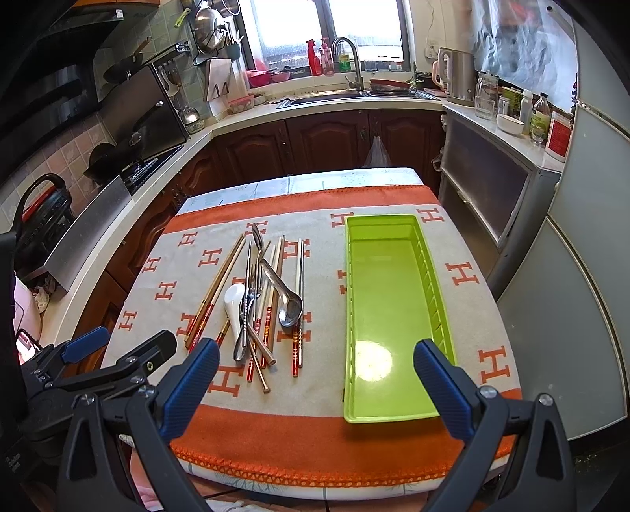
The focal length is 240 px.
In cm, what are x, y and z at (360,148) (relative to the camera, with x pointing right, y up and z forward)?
(20.8, 57.0, 99.9)

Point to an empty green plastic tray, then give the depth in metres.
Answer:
(388, 315), 0.305 metres

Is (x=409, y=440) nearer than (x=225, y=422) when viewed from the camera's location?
Yes

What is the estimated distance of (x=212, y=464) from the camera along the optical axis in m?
0.20

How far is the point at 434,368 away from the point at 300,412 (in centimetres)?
20.4

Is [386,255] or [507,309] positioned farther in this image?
[507,309]

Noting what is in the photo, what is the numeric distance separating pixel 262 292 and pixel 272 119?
2.904 feet

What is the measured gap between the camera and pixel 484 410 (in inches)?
2.29

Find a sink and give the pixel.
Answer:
(335, 94)

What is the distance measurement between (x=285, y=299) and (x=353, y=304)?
0.10m

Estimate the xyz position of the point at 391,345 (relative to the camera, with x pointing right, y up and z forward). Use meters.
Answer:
(0.093, -0.091, 0.277)

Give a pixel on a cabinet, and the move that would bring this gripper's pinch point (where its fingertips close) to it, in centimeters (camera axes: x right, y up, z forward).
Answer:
[484,189], offset (60.1, 33.1, 54.0)

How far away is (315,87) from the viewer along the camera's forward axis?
1177 mm

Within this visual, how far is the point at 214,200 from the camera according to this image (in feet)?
1.97

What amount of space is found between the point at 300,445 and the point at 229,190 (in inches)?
25.00

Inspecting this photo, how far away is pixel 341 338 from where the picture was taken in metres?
0.30

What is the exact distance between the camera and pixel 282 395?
0.843 ft

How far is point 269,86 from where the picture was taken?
1.16 meters

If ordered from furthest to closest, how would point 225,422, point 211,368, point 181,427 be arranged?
point 225,422 > point 211,368 > point 181,427

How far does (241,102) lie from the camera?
3.507ft
